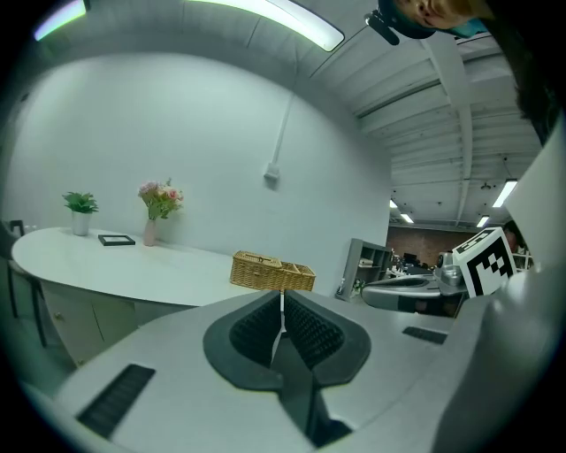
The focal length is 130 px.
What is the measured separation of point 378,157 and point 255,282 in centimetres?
238.2

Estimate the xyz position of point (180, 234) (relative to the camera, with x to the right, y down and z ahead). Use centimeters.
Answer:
(-61.3, 5.0, 68.7)

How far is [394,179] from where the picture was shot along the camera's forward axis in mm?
2665

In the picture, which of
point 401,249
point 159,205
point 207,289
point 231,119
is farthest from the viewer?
point 401,249

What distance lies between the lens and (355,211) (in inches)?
55.25

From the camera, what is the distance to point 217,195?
2.536ft

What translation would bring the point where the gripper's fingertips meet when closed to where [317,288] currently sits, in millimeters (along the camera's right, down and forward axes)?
(327, 562, 1099)

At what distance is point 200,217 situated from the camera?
28.97 inches

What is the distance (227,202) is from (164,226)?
41.5 cm

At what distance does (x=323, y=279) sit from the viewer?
4.037 ft

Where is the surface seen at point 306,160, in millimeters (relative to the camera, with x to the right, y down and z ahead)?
(195, -553, 1062)

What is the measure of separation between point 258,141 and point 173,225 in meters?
0.796

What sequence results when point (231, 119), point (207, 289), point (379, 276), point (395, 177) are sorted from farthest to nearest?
point (395, 177) → point (379, 276) → point (231, 119) → point (207, 289)

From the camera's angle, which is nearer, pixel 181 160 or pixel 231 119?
pixel 181 160

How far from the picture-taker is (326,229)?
1205 mm

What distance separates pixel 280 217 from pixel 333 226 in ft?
1.893

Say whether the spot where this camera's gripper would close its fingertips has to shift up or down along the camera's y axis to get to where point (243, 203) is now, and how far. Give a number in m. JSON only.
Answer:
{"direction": "up", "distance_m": 0.196}

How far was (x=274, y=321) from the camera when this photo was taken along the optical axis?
92mm

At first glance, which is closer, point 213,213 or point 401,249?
point 213,213

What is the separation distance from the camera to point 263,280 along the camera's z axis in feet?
1.501

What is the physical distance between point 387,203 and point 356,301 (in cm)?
160.3

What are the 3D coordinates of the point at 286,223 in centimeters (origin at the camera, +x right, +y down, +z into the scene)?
(2.0, -1.7, 100.3)

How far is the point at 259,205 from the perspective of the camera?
0.902 m

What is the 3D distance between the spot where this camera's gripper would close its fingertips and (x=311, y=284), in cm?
41.3

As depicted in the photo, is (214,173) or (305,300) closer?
(305,300)

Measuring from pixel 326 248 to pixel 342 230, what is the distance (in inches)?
10.93

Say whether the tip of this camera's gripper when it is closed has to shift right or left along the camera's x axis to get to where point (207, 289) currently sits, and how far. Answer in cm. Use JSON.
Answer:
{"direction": "left", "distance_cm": 24.4}
